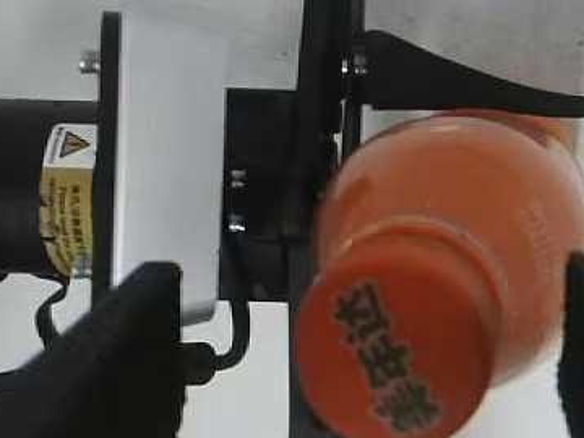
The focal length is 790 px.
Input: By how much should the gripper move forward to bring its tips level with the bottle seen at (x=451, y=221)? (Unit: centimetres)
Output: 1.6 centimetres.
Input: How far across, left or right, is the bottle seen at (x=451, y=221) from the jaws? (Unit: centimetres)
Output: 1.3 centimetres right.
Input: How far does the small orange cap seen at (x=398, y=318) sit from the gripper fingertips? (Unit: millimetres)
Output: 14 millimetres.
